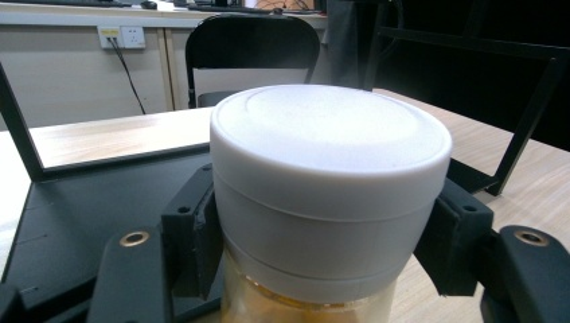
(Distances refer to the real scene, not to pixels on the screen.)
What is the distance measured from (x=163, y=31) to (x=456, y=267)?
4.984ft

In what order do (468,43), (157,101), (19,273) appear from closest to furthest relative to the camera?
1. (19,273)
2. (468,43)
3. (157,101)

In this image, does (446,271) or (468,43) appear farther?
(468,43)

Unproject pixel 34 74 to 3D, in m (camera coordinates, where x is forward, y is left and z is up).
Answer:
(1.146, 0.990, 0.346)

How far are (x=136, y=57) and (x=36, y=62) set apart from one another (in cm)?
35.7

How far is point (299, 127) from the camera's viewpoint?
0.070 metres

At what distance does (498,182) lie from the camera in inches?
13.69

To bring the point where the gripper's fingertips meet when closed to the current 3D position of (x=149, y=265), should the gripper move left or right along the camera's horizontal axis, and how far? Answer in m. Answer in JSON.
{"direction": "left", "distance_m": 0.037}

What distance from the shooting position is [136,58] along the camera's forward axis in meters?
1.313

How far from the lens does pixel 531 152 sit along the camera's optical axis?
480 mm

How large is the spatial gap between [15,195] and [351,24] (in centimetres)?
149.4

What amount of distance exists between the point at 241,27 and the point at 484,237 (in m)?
0.998

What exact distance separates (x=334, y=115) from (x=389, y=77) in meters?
1.642

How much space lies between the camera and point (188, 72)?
105.3 centimetres

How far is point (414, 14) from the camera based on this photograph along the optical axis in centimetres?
135.8

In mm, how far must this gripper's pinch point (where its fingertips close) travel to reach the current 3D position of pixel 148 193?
245

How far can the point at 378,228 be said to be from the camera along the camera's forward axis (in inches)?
2.46

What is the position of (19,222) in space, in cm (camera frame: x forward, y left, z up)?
(25.6, 23.4, -5.3)

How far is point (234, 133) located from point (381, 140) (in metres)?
0.033

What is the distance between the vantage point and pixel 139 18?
1244 millimetres

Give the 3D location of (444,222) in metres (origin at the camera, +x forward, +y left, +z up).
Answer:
(0.076, -0.042, -0.016)

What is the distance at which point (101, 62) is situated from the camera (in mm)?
1248

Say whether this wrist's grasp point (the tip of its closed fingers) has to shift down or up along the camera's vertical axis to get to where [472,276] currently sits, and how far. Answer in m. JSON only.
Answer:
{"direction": "down", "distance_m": 0.022}

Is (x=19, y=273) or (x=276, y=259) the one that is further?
(x=19, y=273)

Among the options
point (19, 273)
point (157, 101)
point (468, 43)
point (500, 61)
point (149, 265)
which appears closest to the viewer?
point (149, 265)

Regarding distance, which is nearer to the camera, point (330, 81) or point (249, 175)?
point (249, 175)

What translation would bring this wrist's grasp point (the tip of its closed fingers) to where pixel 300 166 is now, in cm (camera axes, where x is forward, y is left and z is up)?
(-5.8, 0.7, 0.7)
